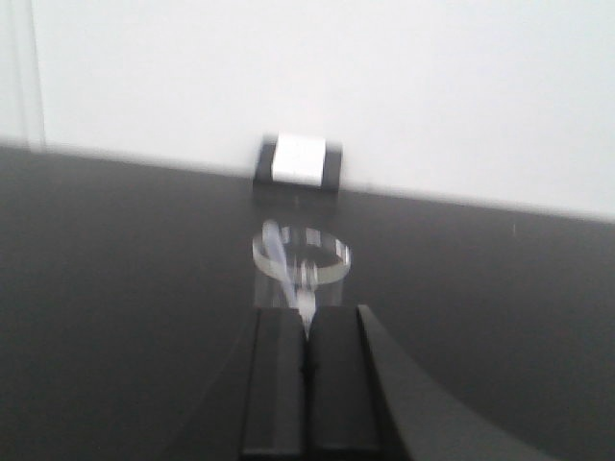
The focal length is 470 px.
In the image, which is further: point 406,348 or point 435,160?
point 435,160

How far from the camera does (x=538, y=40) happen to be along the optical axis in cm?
75.6

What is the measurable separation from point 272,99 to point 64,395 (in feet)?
1.99

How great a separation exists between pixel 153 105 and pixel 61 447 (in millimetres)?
668

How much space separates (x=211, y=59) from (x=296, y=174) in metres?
0.25

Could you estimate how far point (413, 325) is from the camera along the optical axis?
1.497 feet

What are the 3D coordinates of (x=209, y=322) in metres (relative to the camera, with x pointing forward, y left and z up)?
(0.427, 0.087, -0.096)

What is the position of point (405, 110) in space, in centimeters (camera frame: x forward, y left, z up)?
(81.3, -16.9, 17.8)

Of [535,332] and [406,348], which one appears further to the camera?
[535,332]

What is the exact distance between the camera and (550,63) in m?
0.77

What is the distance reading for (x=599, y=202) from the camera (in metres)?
0.83

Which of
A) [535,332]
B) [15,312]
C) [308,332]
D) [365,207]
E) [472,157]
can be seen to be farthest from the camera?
[472,157]

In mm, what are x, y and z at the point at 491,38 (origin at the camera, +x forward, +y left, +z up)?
(761, -293, 281)

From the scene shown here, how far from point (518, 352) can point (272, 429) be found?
417mm

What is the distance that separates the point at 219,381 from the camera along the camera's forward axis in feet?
0.29

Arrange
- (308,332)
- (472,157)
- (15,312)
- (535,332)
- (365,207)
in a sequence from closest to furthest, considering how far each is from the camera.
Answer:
(308,332), (15,312), (535,332), (365,207), (472,157)

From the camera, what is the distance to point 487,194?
0.85 metres

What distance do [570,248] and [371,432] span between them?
71.6 cm

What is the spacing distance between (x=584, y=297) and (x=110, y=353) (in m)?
0.50

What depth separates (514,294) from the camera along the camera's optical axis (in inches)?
21.21

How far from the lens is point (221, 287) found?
1.598 ft

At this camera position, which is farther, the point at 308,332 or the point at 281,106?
the point at 281,106

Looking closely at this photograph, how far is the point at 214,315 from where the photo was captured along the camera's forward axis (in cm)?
43.7
